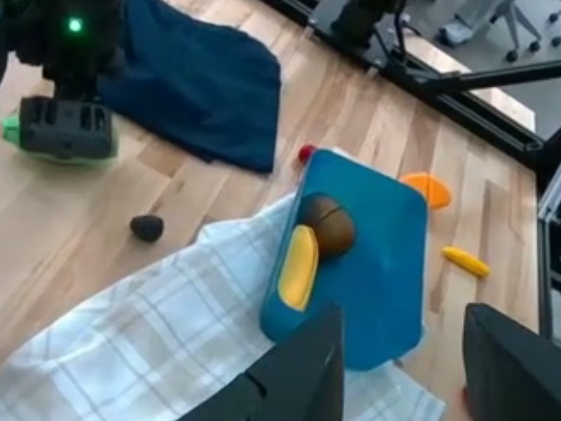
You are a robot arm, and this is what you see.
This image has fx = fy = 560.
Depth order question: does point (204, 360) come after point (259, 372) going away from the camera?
Yes
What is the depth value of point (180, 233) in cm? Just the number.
52.3
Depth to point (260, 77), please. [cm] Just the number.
70.0
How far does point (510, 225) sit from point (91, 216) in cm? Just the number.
54.3
